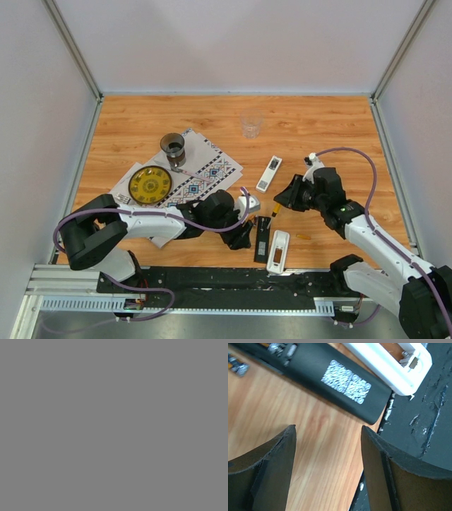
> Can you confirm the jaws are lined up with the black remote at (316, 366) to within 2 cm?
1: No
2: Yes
1
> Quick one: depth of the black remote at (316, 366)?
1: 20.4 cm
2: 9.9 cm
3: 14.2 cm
3
